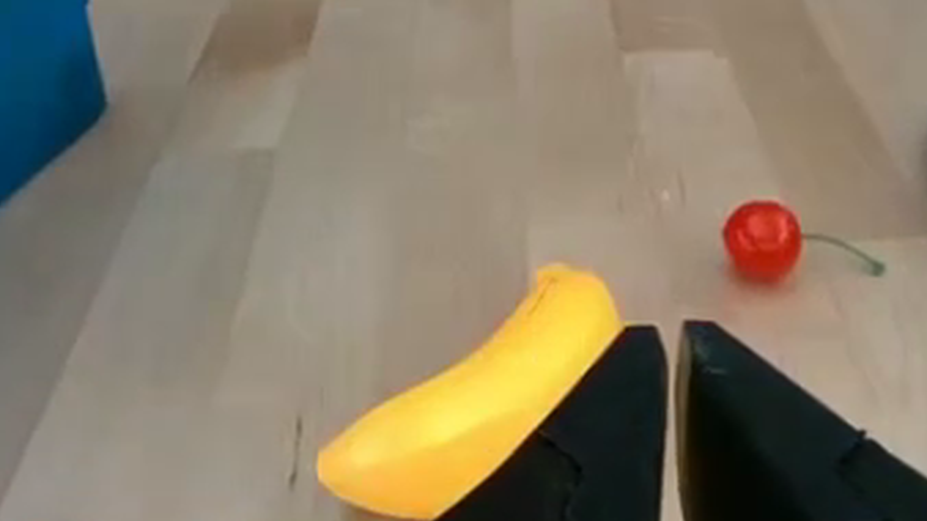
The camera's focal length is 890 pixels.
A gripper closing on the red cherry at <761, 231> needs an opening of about twenty-four millimetres.
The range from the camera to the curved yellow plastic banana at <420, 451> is two hundred twelve millimetres.
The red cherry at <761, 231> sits two hundred eighty millimetres from the camera.
